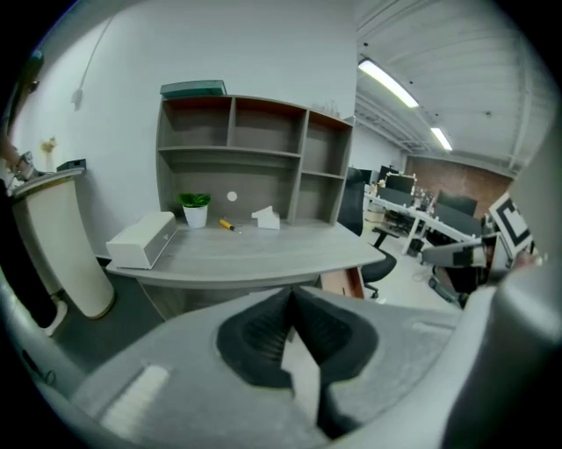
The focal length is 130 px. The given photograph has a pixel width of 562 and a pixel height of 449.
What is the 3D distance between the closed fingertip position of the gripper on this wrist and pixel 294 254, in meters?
0.36

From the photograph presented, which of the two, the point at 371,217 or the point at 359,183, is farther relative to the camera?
the point at 371,217

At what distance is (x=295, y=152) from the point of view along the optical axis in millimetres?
626

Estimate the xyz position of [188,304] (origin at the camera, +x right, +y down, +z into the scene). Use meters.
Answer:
(-0.566, 0.481, 0.589)

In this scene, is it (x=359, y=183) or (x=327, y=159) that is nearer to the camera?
(x=327, y=159)

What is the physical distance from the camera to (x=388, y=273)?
2.872ft

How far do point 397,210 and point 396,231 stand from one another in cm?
131.2

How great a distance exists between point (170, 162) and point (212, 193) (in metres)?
0.27

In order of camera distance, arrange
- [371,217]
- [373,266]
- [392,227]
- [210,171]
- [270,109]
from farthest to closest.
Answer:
[392,227], [371,217], [373,266], [210,171], [270,109]

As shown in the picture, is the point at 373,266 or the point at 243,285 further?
the point at 373,266

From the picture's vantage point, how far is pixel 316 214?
84.5 centimetres

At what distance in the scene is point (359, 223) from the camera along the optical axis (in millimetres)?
1251

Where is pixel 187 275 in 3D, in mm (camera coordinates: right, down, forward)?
(-269, 147, 297)

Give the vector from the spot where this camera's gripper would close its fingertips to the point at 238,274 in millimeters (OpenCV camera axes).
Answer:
(-141, 92, 233)

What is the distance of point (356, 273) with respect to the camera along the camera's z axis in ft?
1.77

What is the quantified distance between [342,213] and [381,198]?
1.94 metres

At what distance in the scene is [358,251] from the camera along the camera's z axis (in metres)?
0.52

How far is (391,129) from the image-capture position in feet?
9.19

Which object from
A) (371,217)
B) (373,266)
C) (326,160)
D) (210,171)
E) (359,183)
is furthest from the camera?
(371,217)

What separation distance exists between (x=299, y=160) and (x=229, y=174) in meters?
0.36

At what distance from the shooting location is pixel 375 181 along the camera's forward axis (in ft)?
11.97

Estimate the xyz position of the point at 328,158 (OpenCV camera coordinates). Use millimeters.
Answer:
(254, -382, 727)

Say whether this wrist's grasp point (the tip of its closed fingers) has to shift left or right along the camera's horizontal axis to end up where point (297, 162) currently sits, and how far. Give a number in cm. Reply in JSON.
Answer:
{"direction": "right", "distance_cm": 4.5}

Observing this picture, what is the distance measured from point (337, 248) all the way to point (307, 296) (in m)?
0.48

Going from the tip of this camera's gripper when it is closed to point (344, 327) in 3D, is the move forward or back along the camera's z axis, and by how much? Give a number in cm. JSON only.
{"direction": "back", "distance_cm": 5.5}

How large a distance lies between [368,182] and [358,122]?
1773 mm

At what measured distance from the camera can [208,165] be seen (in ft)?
1.92
